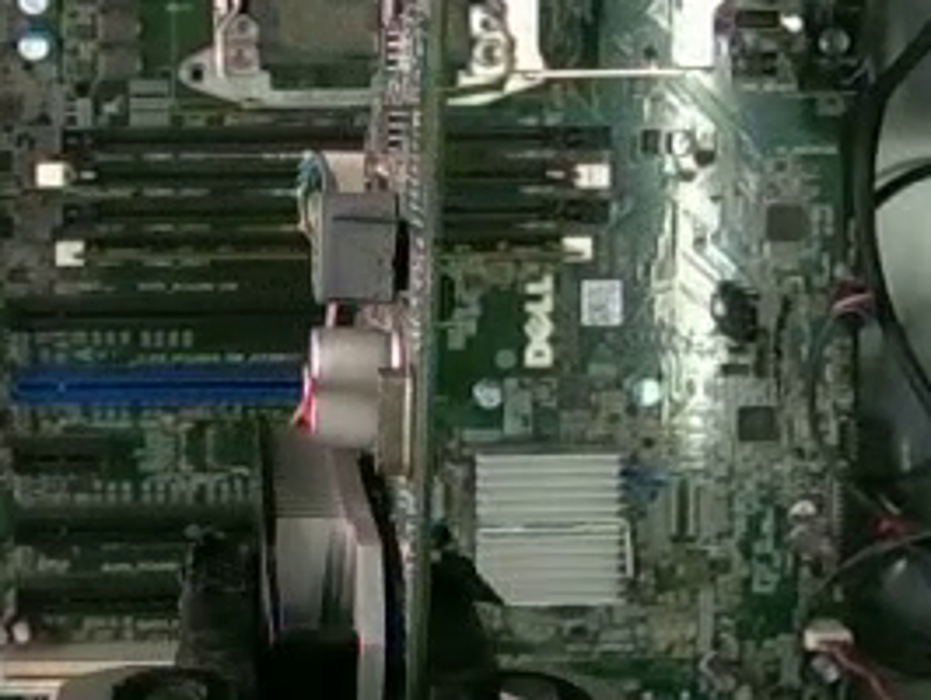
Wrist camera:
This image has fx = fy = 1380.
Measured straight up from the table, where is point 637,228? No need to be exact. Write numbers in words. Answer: Zero inches.
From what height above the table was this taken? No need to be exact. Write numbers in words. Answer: Fifteen inches.
